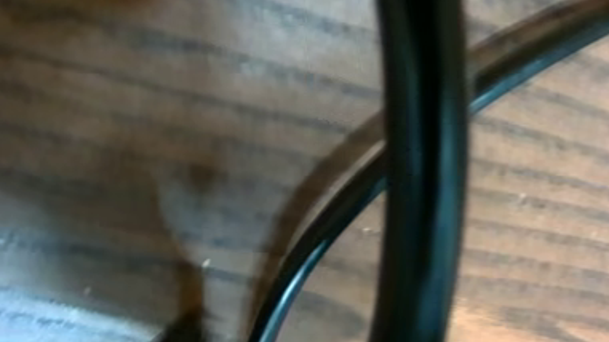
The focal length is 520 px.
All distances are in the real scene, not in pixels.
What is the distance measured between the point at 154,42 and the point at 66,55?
1.1 centimetres

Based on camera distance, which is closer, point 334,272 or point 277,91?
point 277,91

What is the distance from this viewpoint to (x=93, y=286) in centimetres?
8.6

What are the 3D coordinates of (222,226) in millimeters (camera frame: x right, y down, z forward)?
(-14, 9, 86)

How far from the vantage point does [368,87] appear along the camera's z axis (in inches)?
3.16

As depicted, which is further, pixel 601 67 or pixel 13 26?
pixel 601 67

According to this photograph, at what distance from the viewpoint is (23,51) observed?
0.211ft

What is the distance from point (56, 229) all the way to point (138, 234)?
1.2cm

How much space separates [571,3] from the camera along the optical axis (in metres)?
0.08

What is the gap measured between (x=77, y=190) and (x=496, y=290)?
0.09 meters

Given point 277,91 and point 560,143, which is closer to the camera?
point 277,91

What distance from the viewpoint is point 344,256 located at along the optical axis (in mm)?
97

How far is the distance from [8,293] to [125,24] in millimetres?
47

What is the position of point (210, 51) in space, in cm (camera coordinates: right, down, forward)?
(-1.3, -1.6, 7.1)

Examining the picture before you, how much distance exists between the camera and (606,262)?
0.397 feet

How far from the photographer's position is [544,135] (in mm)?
95

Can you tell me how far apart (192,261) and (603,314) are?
107mm

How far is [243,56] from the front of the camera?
73 millimetres

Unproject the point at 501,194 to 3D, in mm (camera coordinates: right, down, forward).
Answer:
(38, 4, 100)

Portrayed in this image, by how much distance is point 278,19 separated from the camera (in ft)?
0.23

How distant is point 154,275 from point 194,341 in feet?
0.04
